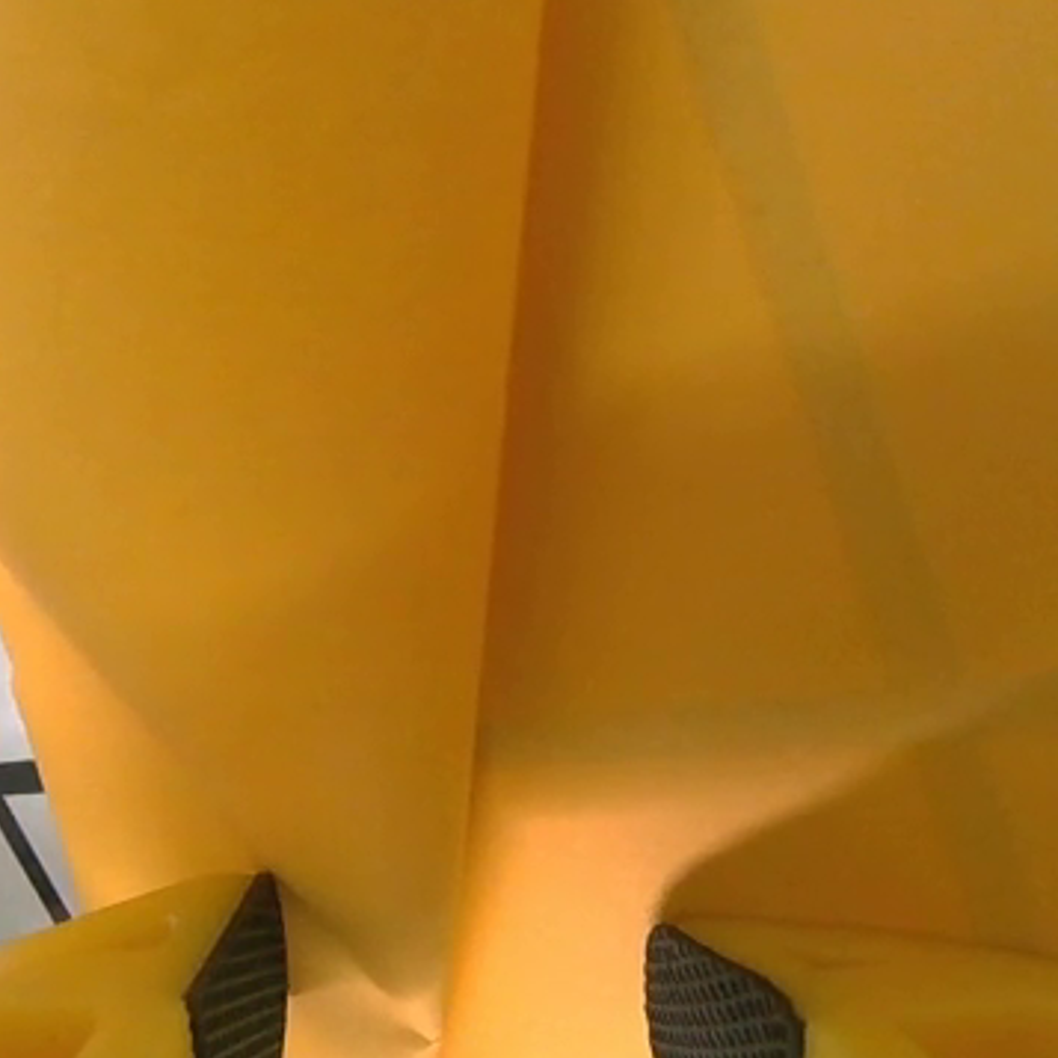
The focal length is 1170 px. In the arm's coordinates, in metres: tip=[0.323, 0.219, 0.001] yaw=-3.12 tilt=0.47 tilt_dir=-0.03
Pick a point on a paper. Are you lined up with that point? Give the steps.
Paper: at (591, 386)
Spot straight below the gripper: (502, 927)
Offset right in the picture ≈ 0.008 m
Offset up in the picture ≈ 0.048 m
Picture right, in the arm's axes = (cos(yaw), sin(yaw)) = (cos(-3.12), sin(-3.12)) = (-1.000, -0.022)
Picture up, in the arm's axes = (-sin(yaw), cos(yaw)) = (0.022, -1.000)
Move = offset right × picture right + offset up × picture up = 0.008 × (-1.000, -0.022) + 0.048 × (0.022, -1.000) = (-0.007, -0.048) m
Target = tip + move = (0.323, 0.219) + (-0.007, -0.048) = (0.316, 0.171) m
Length of the move = √((-0.007)² + (-0.048)²) = 0.049 m
Lined up (within 0.02 m)? 0.049 ≥ 0.02, so no
